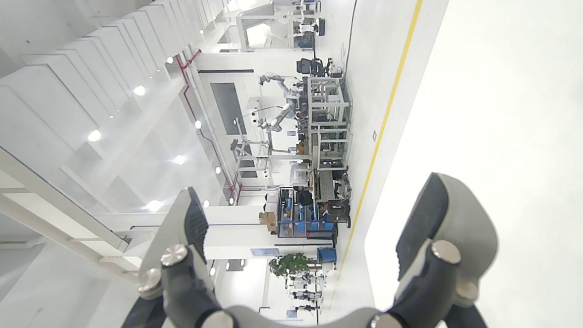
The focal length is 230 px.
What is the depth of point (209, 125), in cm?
675.2
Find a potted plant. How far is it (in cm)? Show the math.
Location: (290, 266)
Endpoints: (270, 268), (309, 260)
Apparent size = sqrt((309 - 270)^2 + (268 - 260)^2) = 40 px
Actual size: about 114.2 cm
Distance from the camera = focal length * actual size / apparent size = 230 * 114.2 / 40 = 656.6 cm
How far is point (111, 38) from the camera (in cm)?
337.1
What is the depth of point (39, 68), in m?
2.683
